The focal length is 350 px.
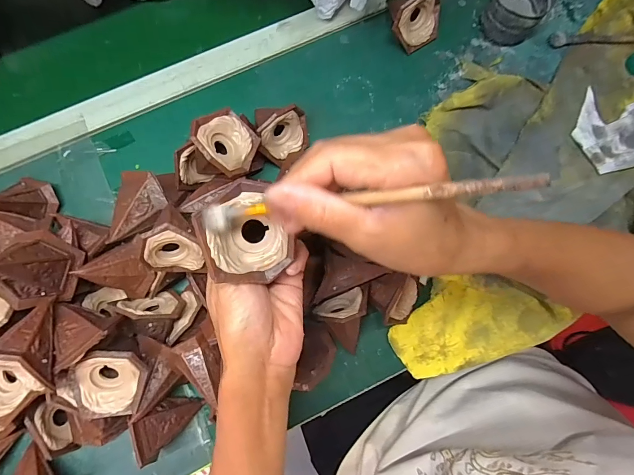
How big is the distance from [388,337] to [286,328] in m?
0.175

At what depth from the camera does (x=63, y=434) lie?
32.7cm

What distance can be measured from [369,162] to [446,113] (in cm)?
31.7

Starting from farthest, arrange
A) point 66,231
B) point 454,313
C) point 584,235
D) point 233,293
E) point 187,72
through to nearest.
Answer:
point 187,72 → point 454,313 → point 66,231 → point 584,235 → point 233,293

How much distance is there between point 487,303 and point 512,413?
0.118 metres

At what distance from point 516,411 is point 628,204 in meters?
0.261

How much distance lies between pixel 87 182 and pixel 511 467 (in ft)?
1.615

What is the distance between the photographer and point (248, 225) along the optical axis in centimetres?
23.2

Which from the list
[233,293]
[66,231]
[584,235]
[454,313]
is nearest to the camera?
[233,293]

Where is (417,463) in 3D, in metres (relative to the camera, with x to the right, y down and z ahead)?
(0.098, 0.221, 0.354)

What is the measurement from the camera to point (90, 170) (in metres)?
0.404

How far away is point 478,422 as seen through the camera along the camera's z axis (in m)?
0.388

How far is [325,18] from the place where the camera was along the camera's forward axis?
44.7cm

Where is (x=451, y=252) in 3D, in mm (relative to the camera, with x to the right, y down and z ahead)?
(72, 8, 195)

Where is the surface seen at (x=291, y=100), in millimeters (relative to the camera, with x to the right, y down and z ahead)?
(-32, -171, 438)

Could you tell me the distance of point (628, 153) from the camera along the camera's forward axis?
16.96 inches

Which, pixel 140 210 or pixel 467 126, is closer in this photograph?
pixel 140 210

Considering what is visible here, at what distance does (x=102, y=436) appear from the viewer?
0.346 meters

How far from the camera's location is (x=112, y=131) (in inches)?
16.29

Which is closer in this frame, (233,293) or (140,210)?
(233,293)

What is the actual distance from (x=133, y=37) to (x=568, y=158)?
1.824 ft

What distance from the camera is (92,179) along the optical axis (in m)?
0.402
